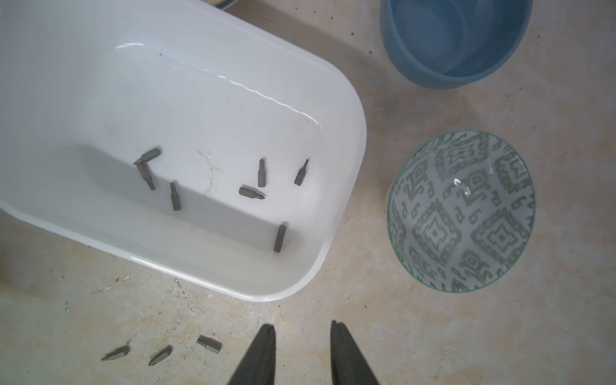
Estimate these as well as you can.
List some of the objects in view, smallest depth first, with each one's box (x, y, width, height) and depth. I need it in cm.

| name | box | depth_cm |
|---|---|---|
| gray screwdriver bit | [133, 148, 28, 17] | 19.8 |
| gray screwdriver bit | [136, 162, 19, 29] | 19.9 |
| white rectangular basin | [0, 0, 366, 301] | 20.2 |
| gray screwdriver bit | [170, 182, 11, 29] | 20.3 |
| blue bowl | [380, 0, 152, 89] | 20.6 |
| green patterned bowl | [387, 130, 148, 162] | 20.9 |
| gray screwdriver bit | [273, 224, 14, 28] | 21.1 |
| gray screwdriver bit | [101, 345, 29, 16] | 21.7 |
| gray screwdriver bit | [196, 335, 26, 19] | 21.9 |

